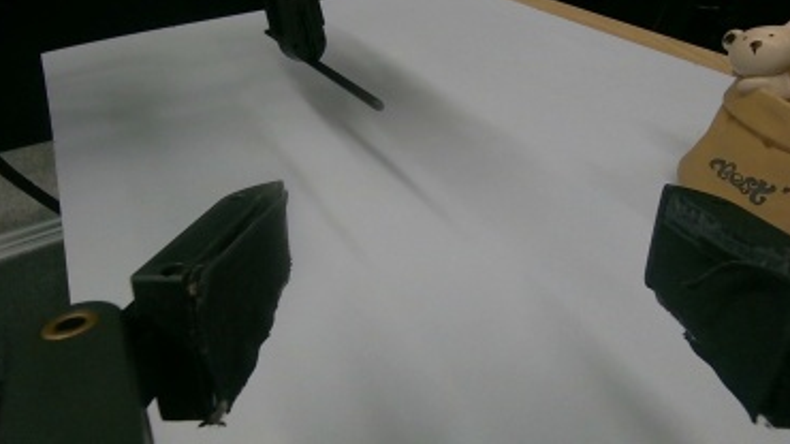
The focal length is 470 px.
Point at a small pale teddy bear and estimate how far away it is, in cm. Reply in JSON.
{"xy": [763, 48], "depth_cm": 21.4}
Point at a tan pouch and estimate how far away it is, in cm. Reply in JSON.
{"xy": [782, 154], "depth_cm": 21.7}
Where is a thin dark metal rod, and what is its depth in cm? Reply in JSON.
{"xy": [327, 71], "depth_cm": 29.0}
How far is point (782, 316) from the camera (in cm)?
6.3
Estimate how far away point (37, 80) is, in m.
1.197
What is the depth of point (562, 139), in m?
0.332
